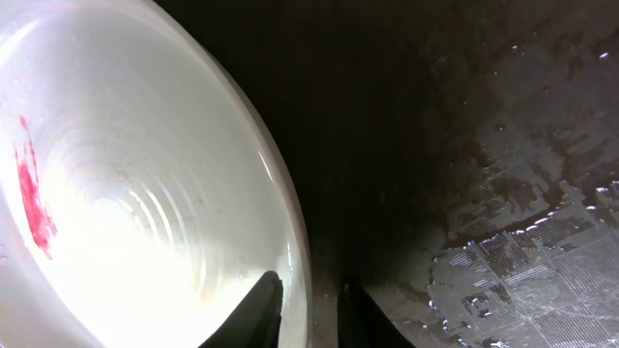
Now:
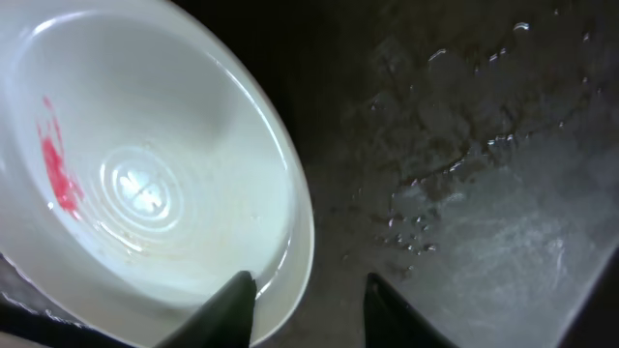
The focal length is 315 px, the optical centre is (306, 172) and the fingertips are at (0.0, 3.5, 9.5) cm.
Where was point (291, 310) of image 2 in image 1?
out of view
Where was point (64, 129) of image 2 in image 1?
[39, 154]
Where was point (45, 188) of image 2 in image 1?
[20, 219]
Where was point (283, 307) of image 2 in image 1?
out of view
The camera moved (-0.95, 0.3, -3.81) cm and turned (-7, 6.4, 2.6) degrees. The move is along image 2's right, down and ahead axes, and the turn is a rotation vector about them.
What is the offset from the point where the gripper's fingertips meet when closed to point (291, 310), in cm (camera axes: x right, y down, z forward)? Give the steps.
Match in image 1: out of view, so can't triangulate
Depth by eye ≈ 15.2 cm
Right of the camera = (x − centre x) × depth ÷ focal length = (291 − 306) × 15.2 ÷ 315 = -0.7 cm
Down from the camera = (y − centre y) × depth ÷ focal length = (310 − 172) × 15.2 ÷ 315 = 6.7 cm
Offset = (right, down, depth) − fingertips = (-0.7, 6.7, 15.2) − (0.0, 3.5, 9.5) = (-0.7, 3.2, 5.7) cm
Would the fingertips close on that exact spot? no
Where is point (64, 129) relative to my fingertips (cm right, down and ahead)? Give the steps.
Match in image 1: (39, 154)
Lens distortion: small
Corrected for the turn = (39, 154) rotated by (7, -6.4, -2.6) degrees = (-34, 125)
Disparity in x = -34 − 64 = -98 px
Pixels from centre = -34 − 306 = -340 px
Depth = (focal length × move right − pixels from centre × move ahead) ÷ disparity = (315 × (-0.95) − (-340) × (-3.81)) ÷ (-98) = (-299.25 − 1295.4) ÷ (-98) = -1594.65 ÷ (-98) = 16.3 cm
Right of the camera ≈ -12.7 cm
Down from the camera ≈ -2.3 cm
Offset = (right, down, depth) − fingertips = (-12.7, -2.3, 16.3) − (0.0, 3.5, 9.5) = (-12.7, -5.8, 6.8) cm
Would the fingertips close on that exact spot? no
